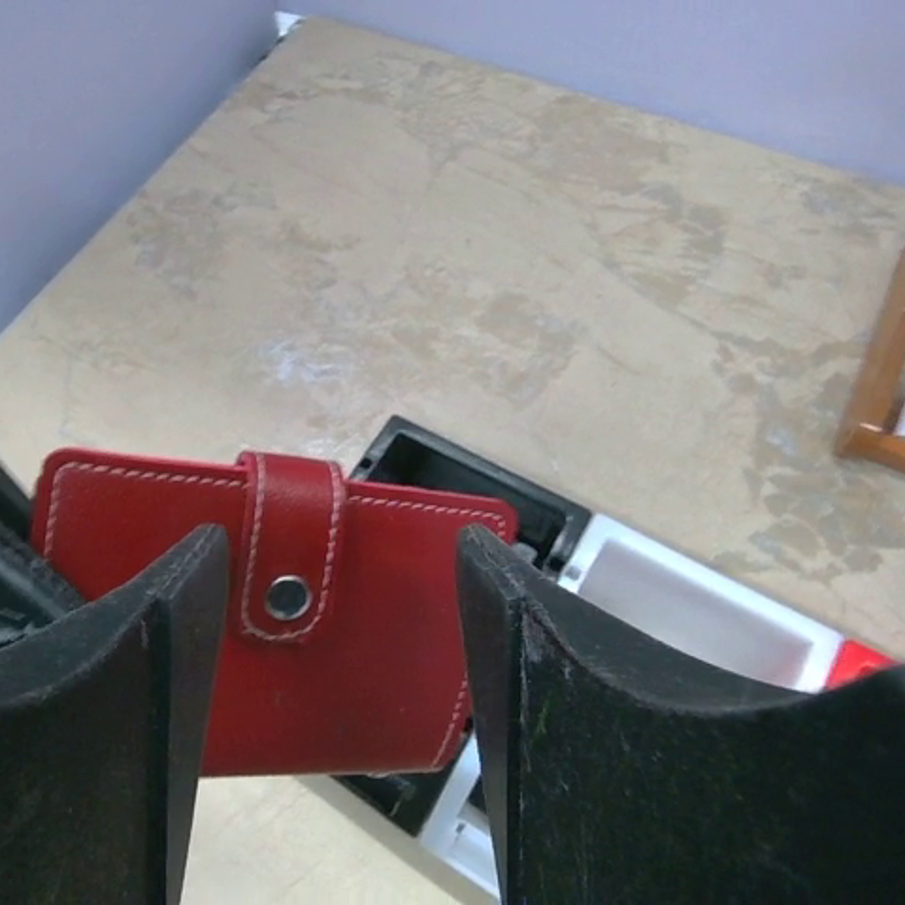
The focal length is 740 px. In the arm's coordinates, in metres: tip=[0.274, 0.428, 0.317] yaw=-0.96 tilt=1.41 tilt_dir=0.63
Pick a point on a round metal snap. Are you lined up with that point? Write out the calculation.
Round metal snap: pixel (287, 598)
Where the gripper would land if it went straight down: (344, 554)
Offset right in the picture ≈ -0.013 m
Offset up in the picture ≈ -0.008 m
Picture right, in the arm's axes = (cos(yaw), sin(yaw)) = (cos(-0.96), sin(-0.96)) = (0.574, -0.819)
Picture up, in the arm's axes = (-sin(yaw), cos(yaw)) = (0.819, 0.574)
Move = offset right · picture right + offset up · picture up = -0.013 · (0.574, -0.819) + (-0.008) · (0.819, 0.574) = (-0.014, 0.006) m
Goal = tip + move = (0.274, 0.428) + (-0.014, 0.006) = (0.260, 0.434) m
Distance to move = √((-0.014)² + 0.006²) = 0.015 m
Lined up (within 0.02 m)? 0.015 < 0.02, so yes
